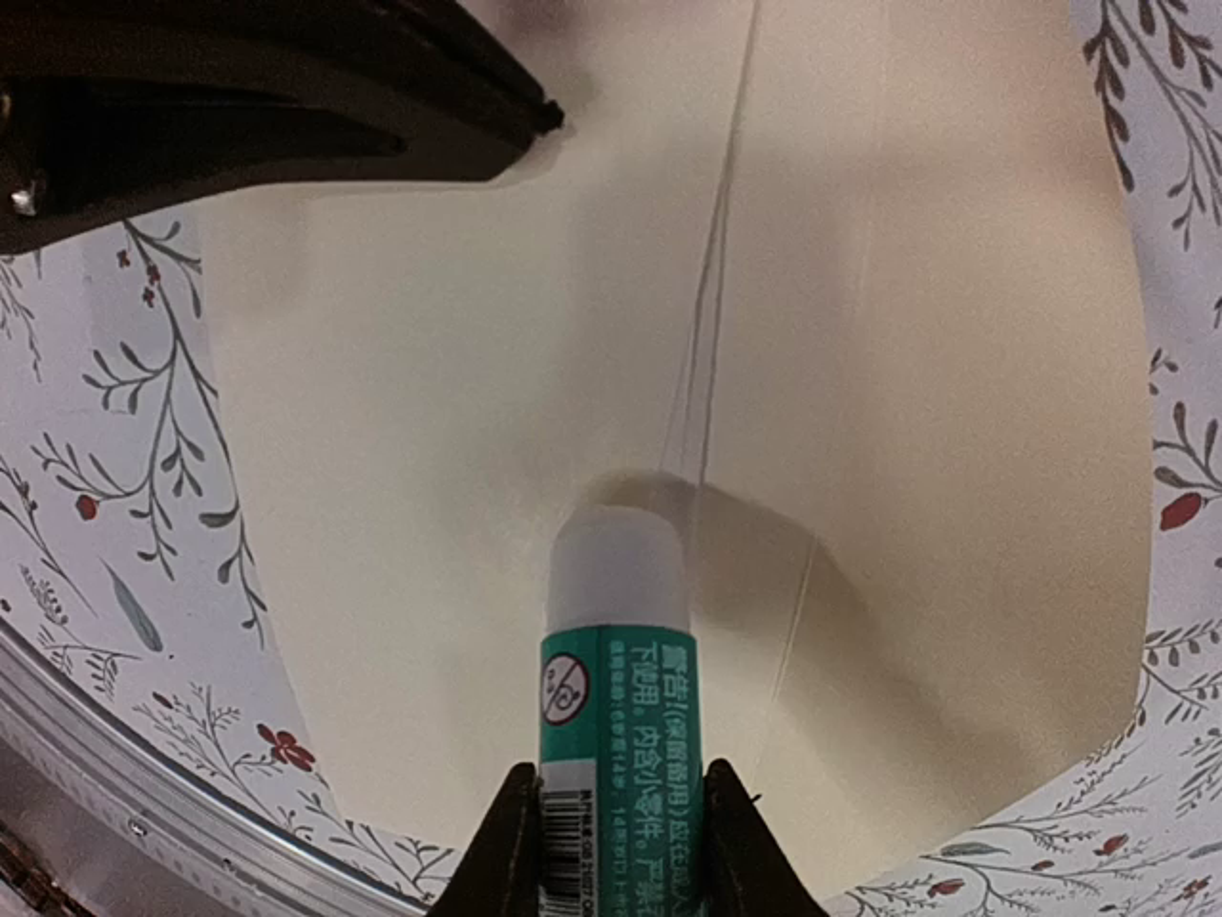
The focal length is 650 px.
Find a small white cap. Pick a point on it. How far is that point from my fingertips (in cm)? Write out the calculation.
Where the fingertips would meet: at (622, 788), depth ≈ 9.3 cm
Small white cap: at (617, 554), depth ≈ 9.4 cm
Ahead = object depth - fingertip depth = 9.4 - 9.3 = 0.1 cm
Right of the fingertips ≈ -0.1 cm
Down from the fingertips ≈ -3.8 cm
Distance = √(ahead² + right² + down²) = √(0.1² + (-0.1)² + (-3.8)²) = 3.8 cm
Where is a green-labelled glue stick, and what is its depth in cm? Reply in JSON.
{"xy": [621, 801], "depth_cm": 7.4}
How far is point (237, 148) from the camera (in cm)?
6.7
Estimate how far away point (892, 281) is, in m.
0.085
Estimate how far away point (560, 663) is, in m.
0.087
